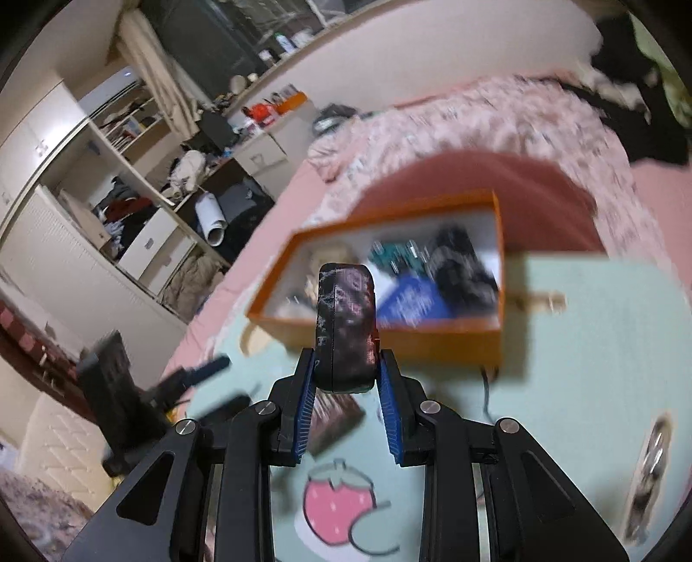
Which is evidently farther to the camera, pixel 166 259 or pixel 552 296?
pixel 166 259

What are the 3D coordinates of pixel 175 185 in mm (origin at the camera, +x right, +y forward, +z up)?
(-1195, 1529, 748)

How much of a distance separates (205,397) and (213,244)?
1.433 meters

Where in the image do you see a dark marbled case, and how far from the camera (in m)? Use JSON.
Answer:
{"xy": [345, 329], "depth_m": 0.116}

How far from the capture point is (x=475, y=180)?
0.248 metres

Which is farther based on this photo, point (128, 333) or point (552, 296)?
point (128, 333)

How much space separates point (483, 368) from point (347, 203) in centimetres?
58.4

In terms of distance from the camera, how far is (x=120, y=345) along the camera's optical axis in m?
0.184

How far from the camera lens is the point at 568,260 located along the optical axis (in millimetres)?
185

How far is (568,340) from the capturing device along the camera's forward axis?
151mm

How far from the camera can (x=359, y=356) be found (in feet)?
0.363

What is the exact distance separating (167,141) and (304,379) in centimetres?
247.6

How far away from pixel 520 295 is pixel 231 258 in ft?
6.158

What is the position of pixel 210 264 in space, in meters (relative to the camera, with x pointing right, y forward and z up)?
(-1.000, 1.836, 0.191)

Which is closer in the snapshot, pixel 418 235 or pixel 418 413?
pixel 418 413

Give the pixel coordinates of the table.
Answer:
(562, 389)

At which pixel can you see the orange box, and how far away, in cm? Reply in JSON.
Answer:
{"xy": [389, 333], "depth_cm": 17.6}

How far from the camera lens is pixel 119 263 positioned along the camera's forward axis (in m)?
1.253

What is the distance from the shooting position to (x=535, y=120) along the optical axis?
48.2 cm

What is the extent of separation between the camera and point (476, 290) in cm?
18.7
